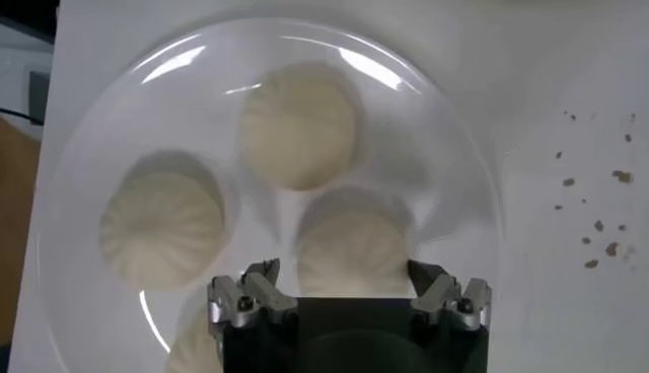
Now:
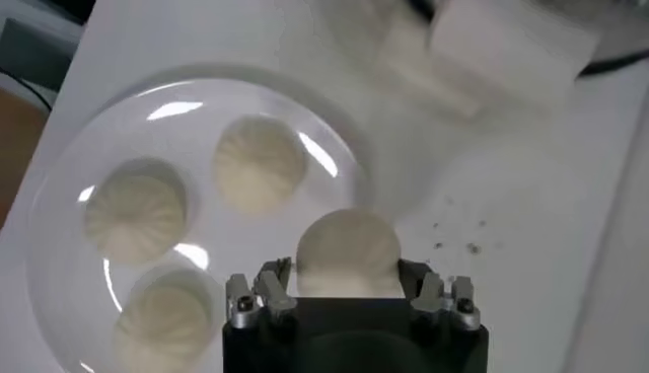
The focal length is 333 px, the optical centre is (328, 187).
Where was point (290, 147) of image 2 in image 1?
[340, 93]
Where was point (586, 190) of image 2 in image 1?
out of view
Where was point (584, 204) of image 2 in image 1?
out of view
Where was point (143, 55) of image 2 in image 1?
[133, 25]
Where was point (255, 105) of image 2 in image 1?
[281, 49]
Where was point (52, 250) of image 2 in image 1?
[76, 287]
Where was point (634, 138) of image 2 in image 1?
out of view
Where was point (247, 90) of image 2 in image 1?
[267, 30]
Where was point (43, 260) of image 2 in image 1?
[68, 301]
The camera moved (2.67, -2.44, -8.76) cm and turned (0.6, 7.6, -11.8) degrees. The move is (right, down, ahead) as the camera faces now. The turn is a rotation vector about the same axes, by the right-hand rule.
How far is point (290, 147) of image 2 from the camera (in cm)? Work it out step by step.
In image 1: (340, 93)
Lens distortion: small
Corrected for the turn = (340, 93) rotated by (-0.6, -7.6, 11.8) degrees = (315, 97)
Parallax in y = 97 - 147 = -50 px
Pixels from centre = 97 - 187 = -90 px
Depth = (focal length * move down - pixels from centre * move ahead) / parallax = (333 * (-2.44) - (-90) * (-8.76)) / (-50) = (-812.52 - 788.4) / (-50) = -1600.92 / (-50) = 32.0 cm
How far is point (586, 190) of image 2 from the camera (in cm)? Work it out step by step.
In image 1: out of view, so can't triangulate
Depth ≈ 38.9 cm
